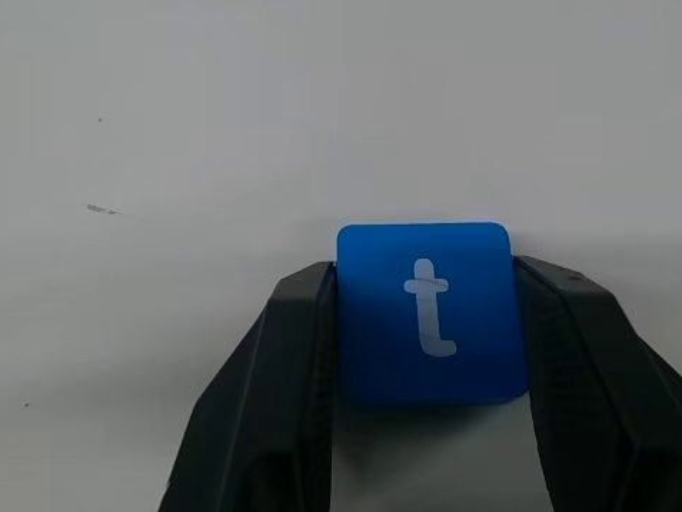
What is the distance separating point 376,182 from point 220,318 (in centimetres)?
4.1

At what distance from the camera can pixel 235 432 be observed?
0.06 metres

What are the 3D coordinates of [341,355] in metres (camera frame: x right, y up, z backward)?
(0.000, -0.016, -0.091)

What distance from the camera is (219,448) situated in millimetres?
62

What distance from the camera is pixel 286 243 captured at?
0.11 metres

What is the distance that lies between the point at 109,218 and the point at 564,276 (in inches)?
3.45

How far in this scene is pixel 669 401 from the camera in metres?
0.06

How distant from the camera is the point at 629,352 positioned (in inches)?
2.61

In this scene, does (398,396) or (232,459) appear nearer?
(232,459)

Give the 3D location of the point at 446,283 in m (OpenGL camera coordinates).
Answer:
(0.017, -0.005, -0.093)

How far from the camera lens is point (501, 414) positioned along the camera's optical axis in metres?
0.10

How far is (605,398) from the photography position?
0.06m

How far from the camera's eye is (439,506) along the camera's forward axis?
93mm

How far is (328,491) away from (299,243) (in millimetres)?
49

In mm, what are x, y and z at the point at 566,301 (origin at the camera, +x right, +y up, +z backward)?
(30, -6, -74)

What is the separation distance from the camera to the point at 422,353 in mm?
90

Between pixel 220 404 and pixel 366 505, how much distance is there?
4.1cm

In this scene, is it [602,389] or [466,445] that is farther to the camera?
[466,445]

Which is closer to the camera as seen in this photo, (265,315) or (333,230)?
(265,315)

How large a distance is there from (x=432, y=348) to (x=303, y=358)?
1.14 inches
